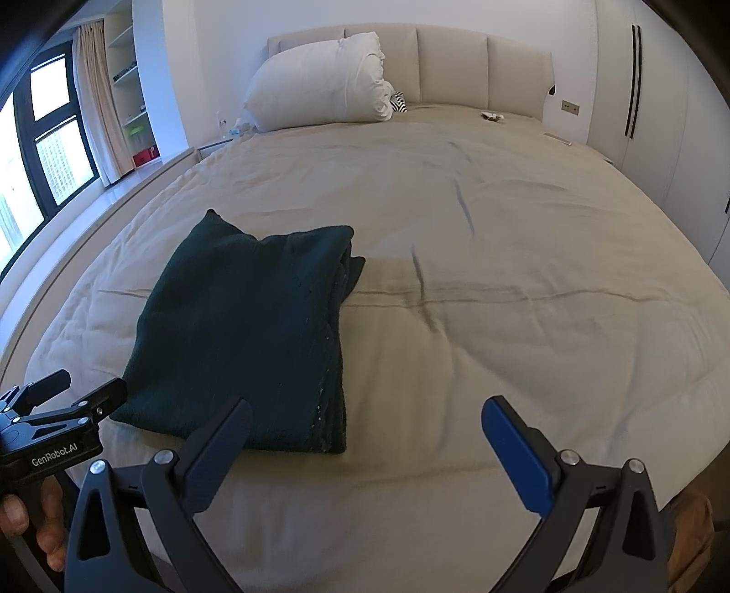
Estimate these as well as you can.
Between the large white pillow seen at <319, 86> and the spot at pixel <172, 116>, the one that lies farther from the camera is the spot at pixel <172, 116>.
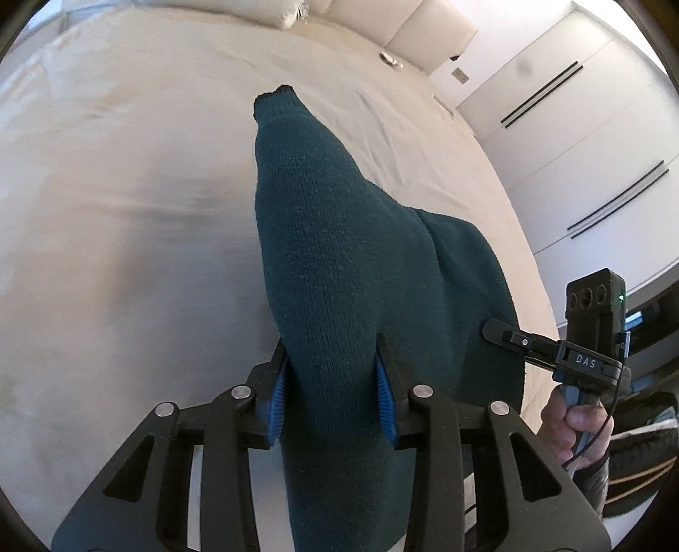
Between the dark green knitted garment seen at <340, 255> and the cream bed seen at <127, 212>, the one that lies farther from the camera is the cream bed.
